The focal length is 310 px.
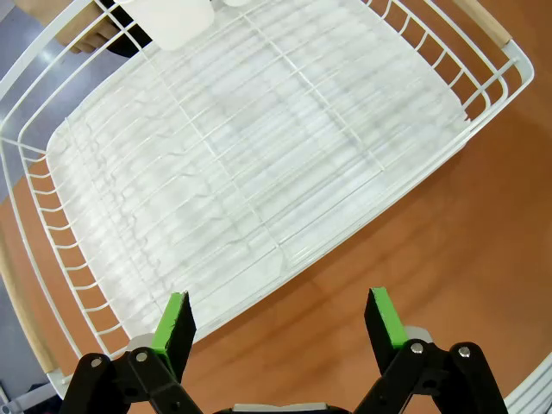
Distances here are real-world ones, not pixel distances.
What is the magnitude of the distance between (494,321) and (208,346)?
0.988ft

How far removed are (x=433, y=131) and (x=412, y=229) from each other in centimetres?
10.5

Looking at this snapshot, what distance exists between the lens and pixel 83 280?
12.34 inches

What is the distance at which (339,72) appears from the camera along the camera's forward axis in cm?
30.5

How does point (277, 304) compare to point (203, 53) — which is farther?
point (203, 53)

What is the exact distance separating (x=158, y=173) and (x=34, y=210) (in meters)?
0.20

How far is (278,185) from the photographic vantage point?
11.79 inches

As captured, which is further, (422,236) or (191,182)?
(191,182)

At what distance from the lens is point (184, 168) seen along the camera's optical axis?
313 mm

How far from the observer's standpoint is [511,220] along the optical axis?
26.7cm

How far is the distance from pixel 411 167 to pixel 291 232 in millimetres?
134

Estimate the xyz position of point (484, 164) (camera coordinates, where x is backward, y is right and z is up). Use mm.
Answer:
(-277, 220, 50)

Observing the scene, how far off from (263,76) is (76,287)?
1.056 ft

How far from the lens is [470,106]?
0.932 feet

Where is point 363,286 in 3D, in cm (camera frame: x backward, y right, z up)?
(-28.0, 8.2, -7.1)

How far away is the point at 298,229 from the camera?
0.29m

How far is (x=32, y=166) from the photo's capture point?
339 millimetres

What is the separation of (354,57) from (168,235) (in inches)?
10.77

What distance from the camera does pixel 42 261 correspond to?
12.71 inches

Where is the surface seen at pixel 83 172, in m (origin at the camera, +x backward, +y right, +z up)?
(-0.328, -0.233, 0.047)
